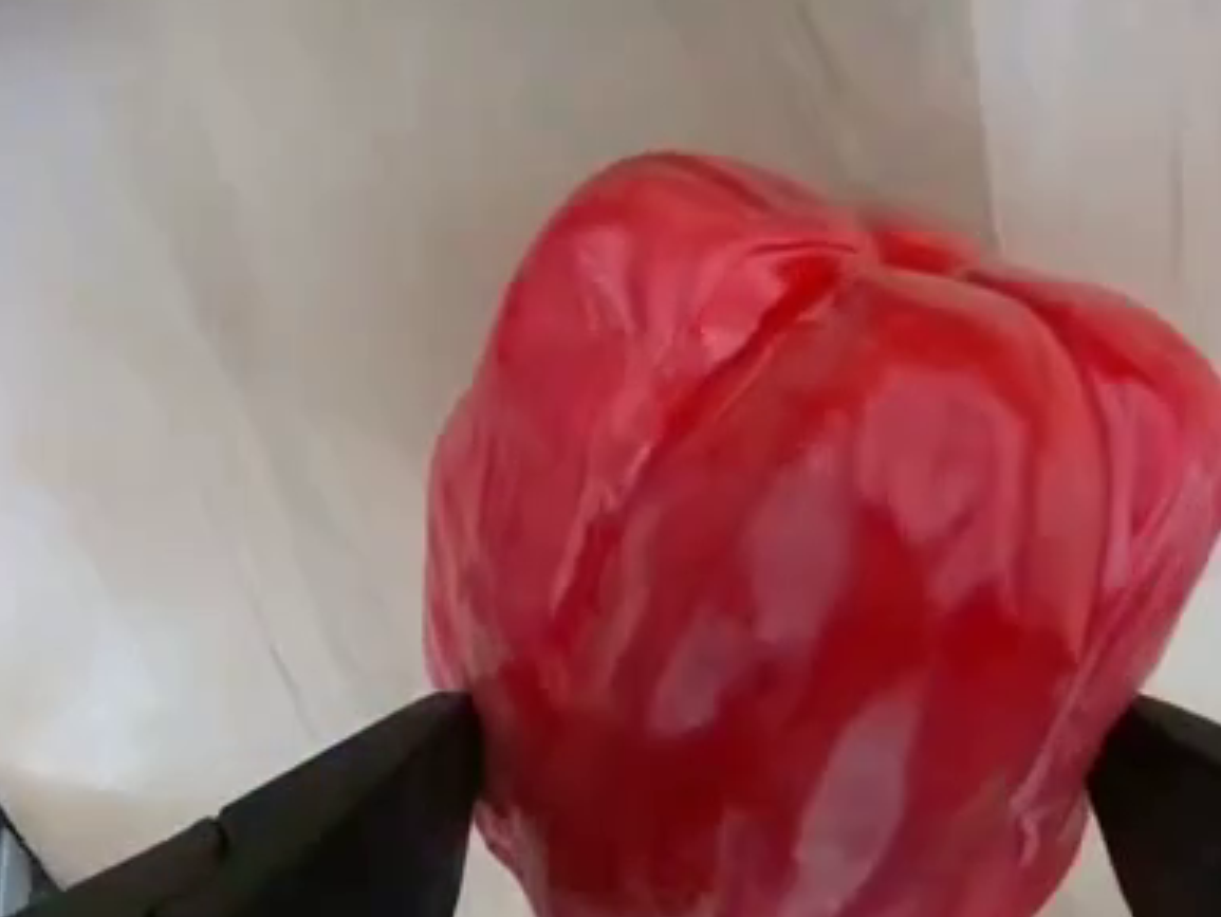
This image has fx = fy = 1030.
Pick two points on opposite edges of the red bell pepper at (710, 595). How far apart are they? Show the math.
Actual size: about 6.8 cm
Edges: (431, 467), (1088, 769)
Apparent size = sqrt((1088 - 431)^2 + (769 - 467)^2) = 723 px
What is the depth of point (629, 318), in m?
0.085
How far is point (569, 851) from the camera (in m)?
0.095
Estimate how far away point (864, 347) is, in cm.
7.7
